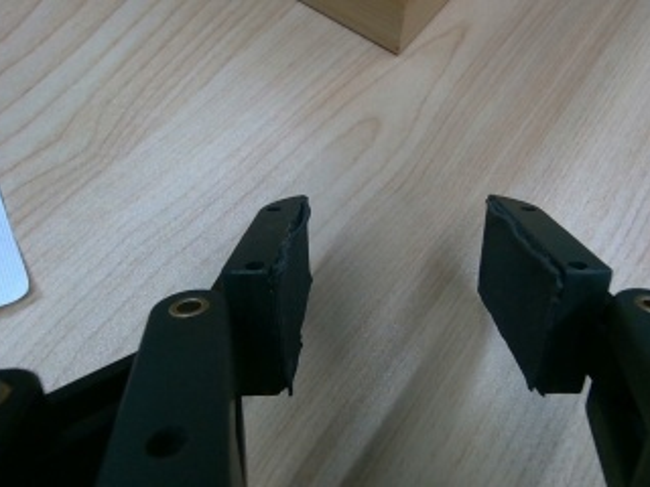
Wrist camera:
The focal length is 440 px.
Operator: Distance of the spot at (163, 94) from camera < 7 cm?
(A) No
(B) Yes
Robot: (A)
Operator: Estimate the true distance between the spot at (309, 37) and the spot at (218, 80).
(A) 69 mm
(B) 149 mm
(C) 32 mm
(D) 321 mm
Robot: (C)
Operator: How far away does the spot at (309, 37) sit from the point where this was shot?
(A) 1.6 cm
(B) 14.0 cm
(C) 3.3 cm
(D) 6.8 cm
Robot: (B)
